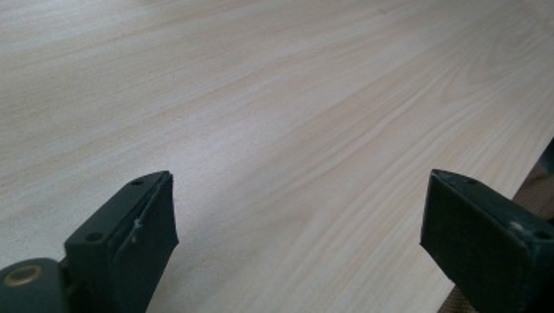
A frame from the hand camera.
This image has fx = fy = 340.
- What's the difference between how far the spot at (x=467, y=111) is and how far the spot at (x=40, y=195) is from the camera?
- 11.9 centimeters
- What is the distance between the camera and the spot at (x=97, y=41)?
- 15.9 centimeters
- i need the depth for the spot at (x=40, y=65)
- 14.3 centimeters
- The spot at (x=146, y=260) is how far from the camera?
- 7.8 centimeters
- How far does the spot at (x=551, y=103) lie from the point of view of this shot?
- 28.8 centimeters
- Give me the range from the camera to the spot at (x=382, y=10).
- 26.1 centimeters
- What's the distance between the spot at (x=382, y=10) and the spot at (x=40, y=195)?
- 24.8 centimeters
